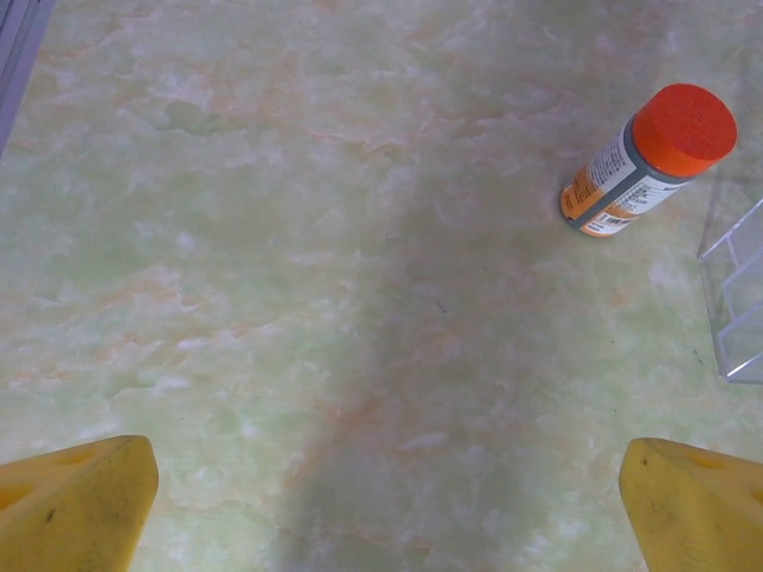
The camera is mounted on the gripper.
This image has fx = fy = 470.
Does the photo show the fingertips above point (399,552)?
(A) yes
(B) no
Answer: (A) yes
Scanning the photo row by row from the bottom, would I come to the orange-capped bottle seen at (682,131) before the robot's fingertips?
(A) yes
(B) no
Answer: (B) no
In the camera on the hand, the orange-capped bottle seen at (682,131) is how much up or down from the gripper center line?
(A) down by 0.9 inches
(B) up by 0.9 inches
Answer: (B) up by 0.9 inches
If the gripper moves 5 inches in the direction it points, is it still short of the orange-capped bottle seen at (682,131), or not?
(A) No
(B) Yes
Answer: (B) Yes
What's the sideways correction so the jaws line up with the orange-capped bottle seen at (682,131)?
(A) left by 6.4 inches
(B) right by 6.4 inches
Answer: (B) right by 6.4 inches
